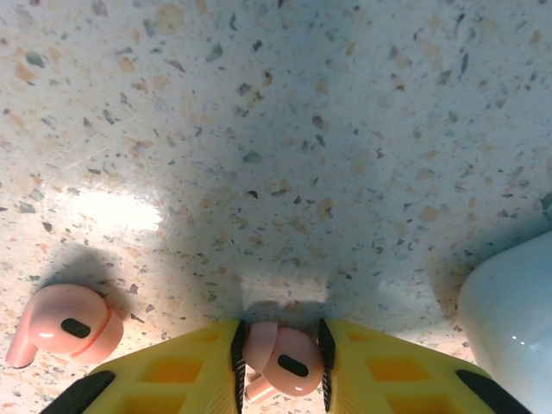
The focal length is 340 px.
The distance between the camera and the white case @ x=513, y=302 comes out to 7cm.
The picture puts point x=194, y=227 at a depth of 8cm.
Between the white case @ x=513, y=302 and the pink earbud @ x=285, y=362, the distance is 5cm.
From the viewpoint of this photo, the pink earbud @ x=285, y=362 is 8cm away.
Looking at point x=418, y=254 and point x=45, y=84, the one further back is point x=418, y=254.
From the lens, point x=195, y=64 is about 6cm away.
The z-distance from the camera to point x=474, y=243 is 8cm.
